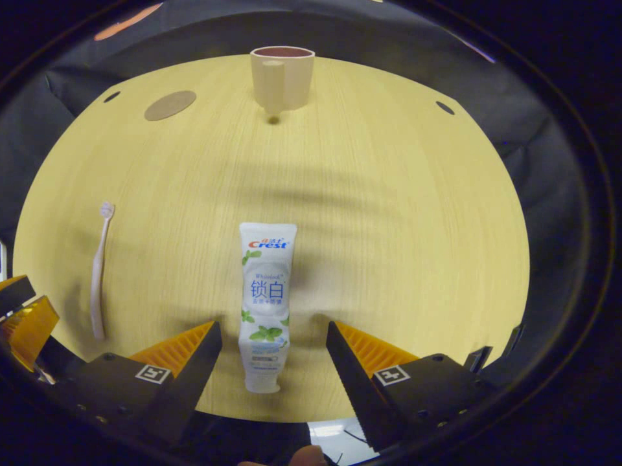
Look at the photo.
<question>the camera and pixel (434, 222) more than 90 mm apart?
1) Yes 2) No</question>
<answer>1</answer>
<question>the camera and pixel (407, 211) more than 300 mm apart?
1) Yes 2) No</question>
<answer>2</answer>
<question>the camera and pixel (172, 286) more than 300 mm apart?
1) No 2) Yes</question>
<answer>1</answer>
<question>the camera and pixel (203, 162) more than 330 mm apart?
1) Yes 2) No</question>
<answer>2</answer>
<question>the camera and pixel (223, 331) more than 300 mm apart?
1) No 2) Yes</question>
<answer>1</answer>
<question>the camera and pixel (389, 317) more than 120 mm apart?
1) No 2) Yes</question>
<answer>2</answer>
